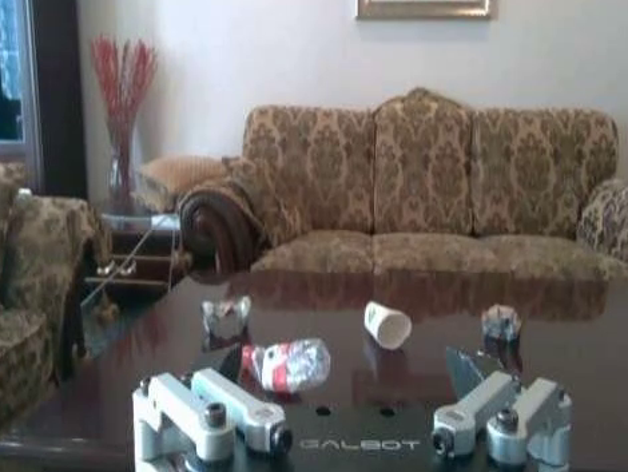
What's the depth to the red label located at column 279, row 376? 0.79 m.
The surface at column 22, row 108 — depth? 2.44 m.
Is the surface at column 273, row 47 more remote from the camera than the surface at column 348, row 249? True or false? True.
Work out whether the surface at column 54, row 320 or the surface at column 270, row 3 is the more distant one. The surface at column 270, row 3.
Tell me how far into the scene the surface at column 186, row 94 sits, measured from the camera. 2.75 m.
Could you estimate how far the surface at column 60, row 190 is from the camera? 2.65 m.
